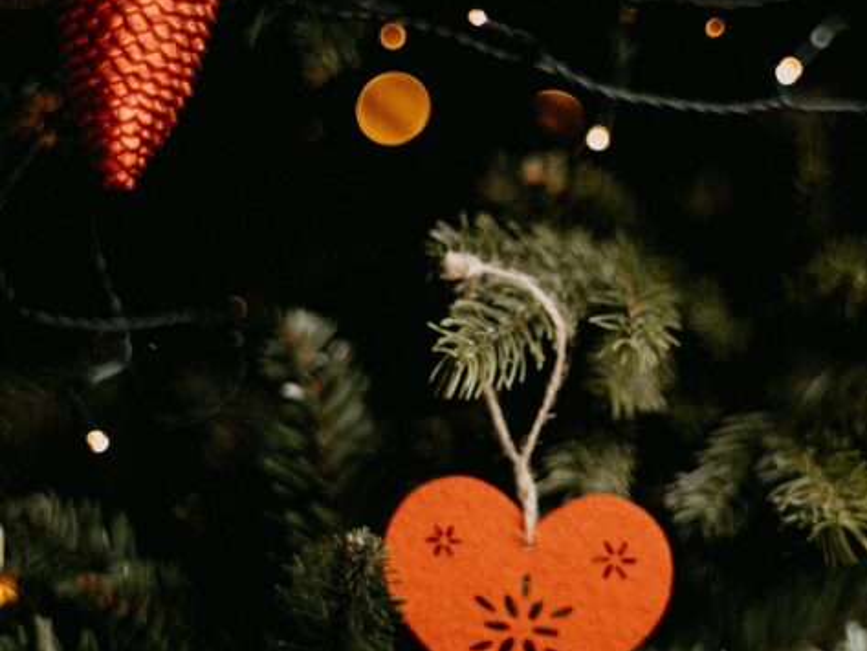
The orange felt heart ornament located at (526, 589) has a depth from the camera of 0.573 meters.
